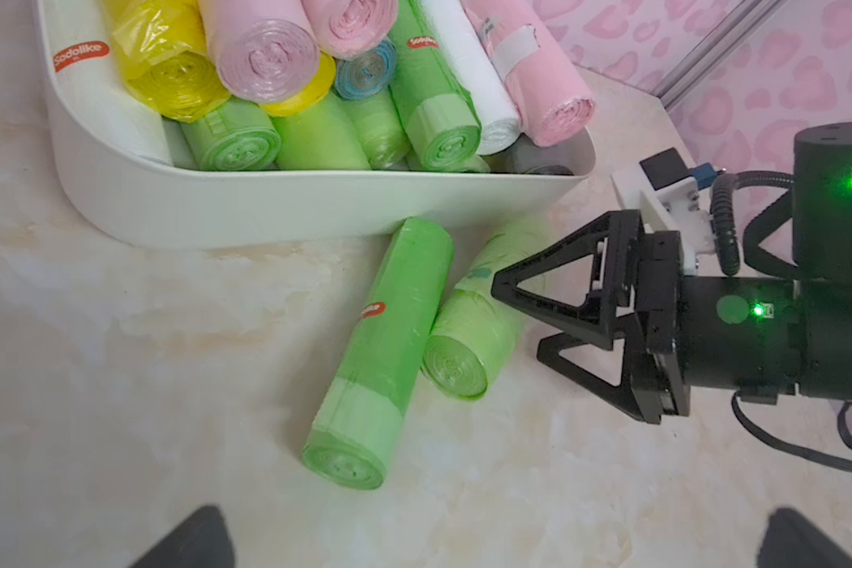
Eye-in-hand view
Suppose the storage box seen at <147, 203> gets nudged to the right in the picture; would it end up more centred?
yes

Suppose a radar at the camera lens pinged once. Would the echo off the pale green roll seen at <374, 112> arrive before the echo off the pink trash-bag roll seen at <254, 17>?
no

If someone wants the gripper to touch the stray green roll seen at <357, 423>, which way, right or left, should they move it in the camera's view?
left

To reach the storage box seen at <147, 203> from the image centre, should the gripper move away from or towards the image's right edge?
away from

